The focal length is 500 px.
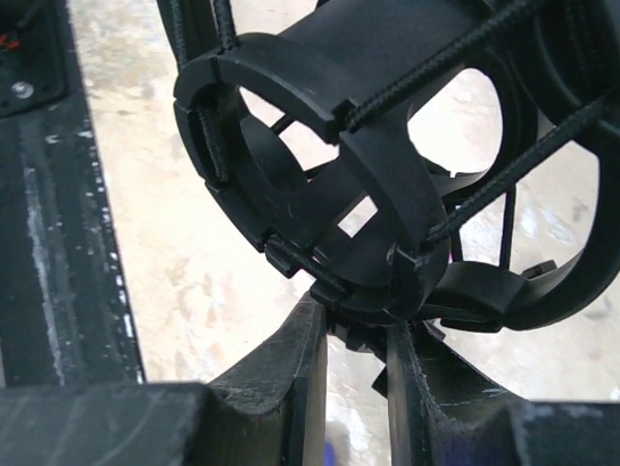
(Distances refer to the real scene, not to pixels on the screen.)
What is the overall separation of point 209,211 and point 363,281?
300mm

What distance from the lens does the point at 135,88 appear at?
0.441m

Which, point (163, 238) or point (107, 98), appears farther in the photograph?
point (107, 98)

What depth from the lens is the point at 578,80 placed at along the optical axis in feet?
0.227

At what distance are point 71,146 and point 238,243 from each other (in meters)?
0.175

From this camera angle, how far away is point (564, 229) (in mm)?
332

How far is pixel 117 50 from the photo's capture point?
0.452m

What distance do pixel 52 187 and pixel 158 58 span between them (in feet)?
0.461

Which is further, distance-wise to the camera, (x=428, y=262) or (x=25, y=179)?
(x=25, y=179)

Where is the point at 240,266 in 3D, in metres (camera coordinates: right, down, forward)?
(-0.052, 0.026, 0.389)

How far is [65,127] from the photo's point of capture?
448 mm

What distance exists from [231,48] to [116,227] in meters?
0.364

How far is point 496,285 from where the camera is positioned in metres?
0.118

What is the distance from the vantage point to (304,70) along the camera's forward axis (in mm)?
82

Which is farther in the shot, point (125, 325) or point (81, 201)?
point (81, 201)

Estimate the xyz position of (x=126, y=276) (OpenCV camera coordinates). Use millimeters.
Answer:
(-145, 35, 412)

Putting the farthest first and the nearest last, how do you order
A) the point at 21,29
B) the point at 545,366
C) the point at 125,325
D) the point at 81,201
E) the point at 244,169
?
1. the point at 21,29
2. the point at 81,201
3. the point at 125,325
4. the point at 545,366
5. the point at 244,169

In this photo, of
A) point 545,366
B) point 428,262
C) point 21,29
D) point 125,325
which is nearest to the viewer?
point 428,262

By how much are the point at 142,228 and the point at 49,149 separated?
11.4 centimetres

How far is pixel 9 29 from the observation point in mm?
464

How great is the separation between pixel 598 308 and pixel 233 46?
1.059 feet

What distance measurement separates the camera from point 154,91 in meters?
0.436

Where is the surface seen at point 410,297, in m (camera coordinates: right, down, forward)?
(0.021, 0.014, 0.103)
